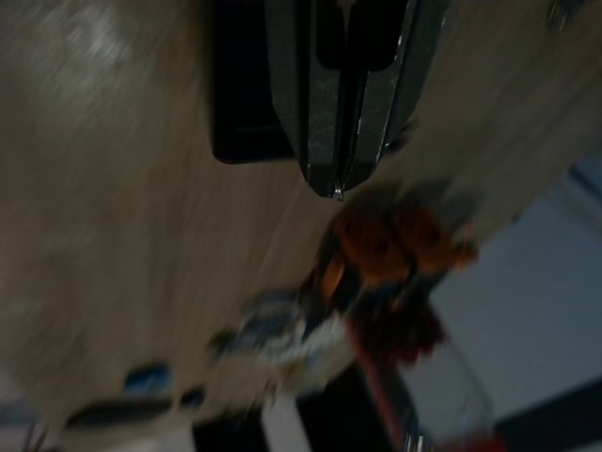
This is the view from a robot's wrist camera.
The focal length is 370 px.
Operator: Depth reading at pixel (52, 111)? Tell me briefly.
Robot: About 20.7cm from the camera.
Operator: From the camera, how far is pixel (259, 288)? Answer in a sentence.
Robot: It's about 47.5cm away.
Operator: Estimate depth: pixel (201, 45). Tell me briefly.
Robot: Roughly 20.4cm from the viewpoint.
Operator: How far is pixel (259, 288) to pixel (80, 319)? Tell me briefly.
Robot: Roughly 20.2cm.
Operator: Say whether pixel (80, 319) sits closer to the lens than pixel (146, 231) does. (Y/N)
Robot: N.
